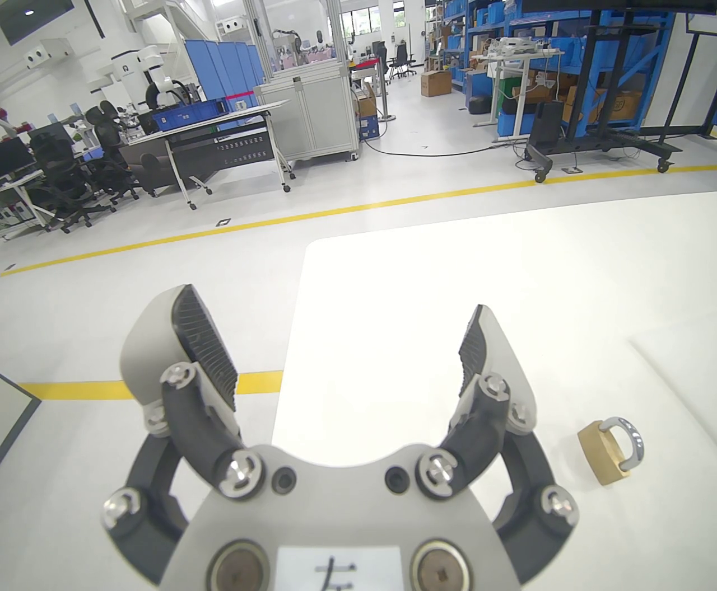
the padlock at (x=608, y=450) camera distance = 7.9 in
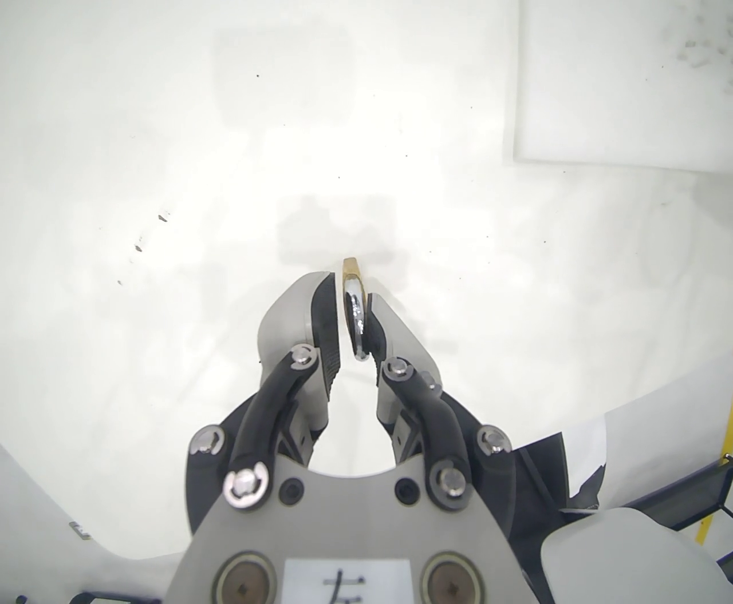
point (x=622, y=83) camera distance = 5.4 in
